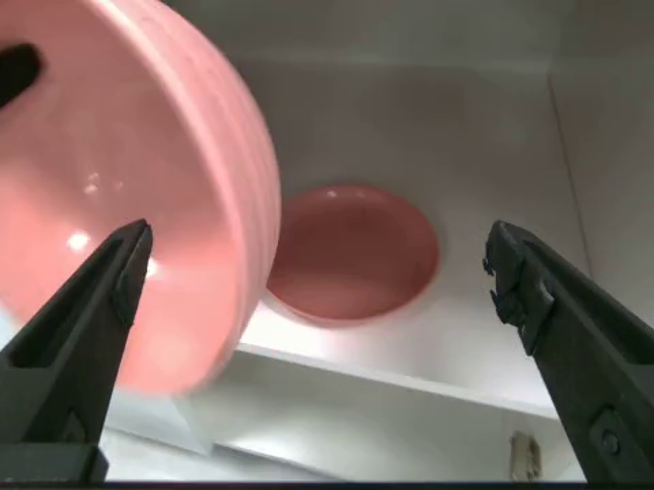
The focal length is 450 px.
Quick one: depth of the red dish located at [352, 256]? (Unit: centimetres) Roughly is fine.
approx. 39 centimetres
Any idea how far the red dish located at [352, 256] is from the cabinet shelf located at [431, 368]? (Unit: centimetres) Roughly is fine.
approx. 11 centimetres
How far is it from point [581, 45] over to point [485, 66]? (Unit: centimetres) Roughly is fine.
approx. 11 centimetres
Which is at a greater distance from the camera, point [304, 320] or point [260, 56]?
point [260, 56]
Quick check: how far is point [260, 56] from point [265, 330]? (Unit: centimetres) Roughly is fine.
approx. 43 centimetres
